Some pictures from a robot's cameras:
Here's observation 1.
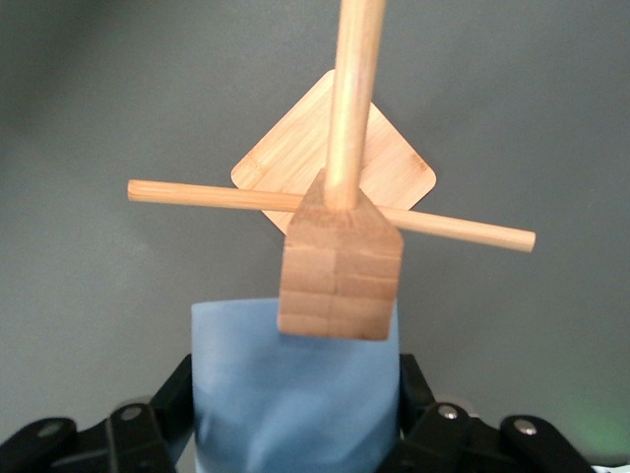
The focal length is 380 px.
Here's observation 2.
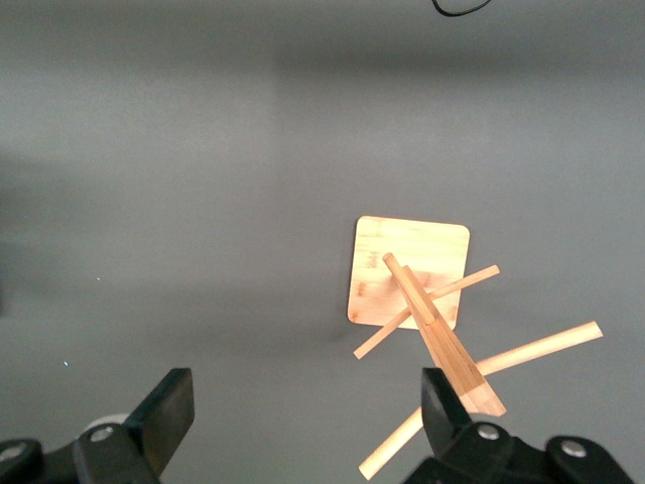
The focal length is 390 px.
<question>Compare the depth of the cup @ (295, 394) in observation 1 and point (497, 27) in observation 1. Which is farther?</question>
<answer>Probably point (497, 27) in observation 1.</answer>
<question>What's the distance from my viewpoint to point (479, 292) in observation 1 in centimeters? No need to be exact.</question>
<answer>Somewhere near 44 cm.</answer>
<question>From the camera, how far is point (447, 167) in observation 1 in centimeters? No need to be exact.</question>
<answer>About 41 cm.</answer>
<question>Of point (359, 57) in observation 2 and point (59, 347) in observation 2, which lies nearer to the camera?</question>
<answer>Point (359, 57) in observation 2 sits closer.</answer>
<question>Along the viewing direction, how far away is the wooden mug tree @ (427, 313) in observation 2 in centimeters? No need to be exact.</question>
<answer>It's 35 cm away.</answer>
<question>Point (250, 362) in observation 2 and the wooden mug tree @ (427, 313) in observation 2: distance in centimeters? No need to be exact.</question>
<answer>approx 36 cm</answer>
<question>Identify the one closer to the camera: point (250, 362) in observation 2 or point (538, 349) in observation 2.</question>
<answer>Pretty sure it's point (538, 349) in observation 2.</answer>
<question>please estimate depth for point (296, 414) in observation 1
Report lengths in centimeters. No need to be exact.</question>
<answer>Somewhere near 11 cm.</answer>
